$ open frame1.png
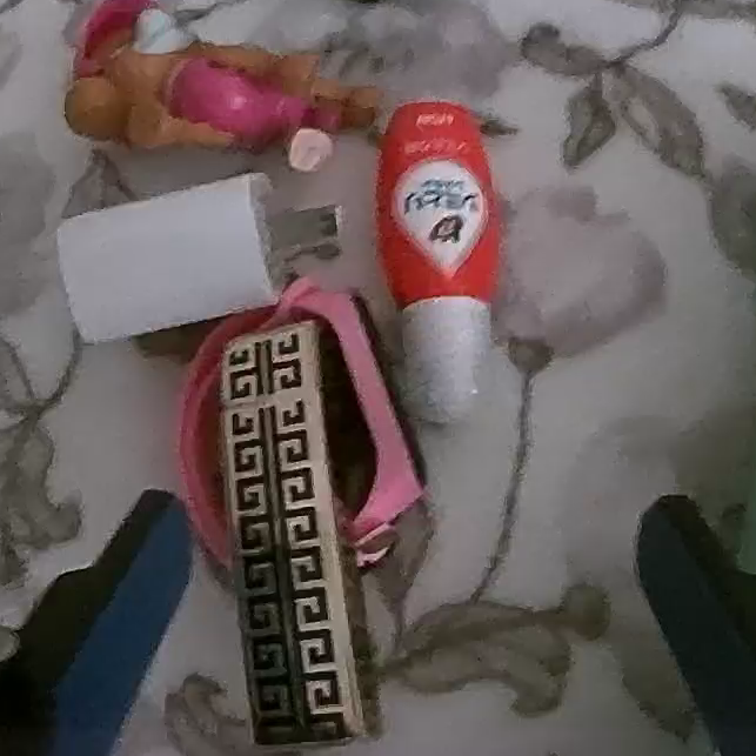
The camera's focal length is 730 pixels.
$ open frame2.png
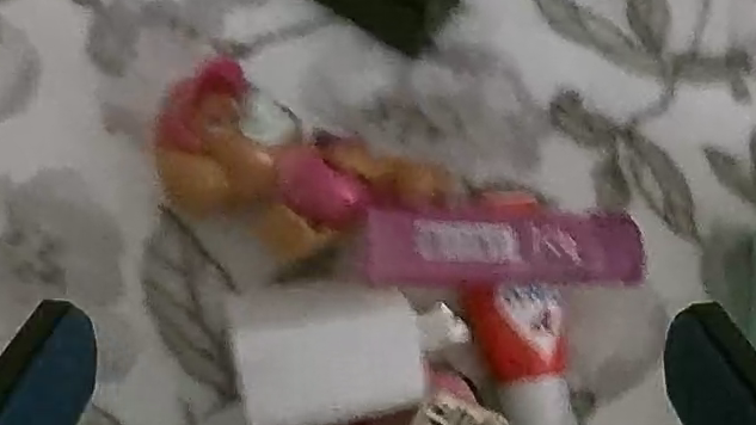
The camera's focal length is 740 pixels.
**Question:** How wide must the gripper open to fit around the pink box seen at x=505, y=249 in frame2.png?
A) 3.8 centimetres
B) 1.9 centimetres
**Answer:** B

